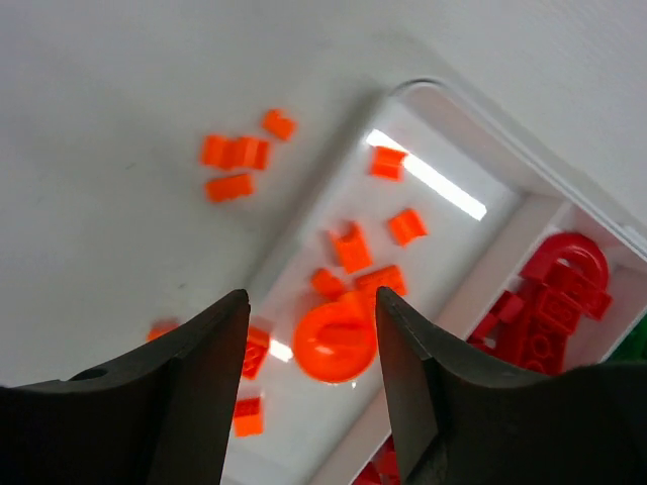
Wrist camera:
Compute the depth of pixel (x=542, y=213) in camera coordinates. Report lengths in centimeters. It's 20.8 cm away.
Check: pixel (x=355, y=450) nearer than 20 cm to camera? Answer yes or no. no
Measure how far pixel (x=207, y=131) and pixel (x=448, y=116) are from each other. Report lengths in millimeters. Roughly 120 mm.
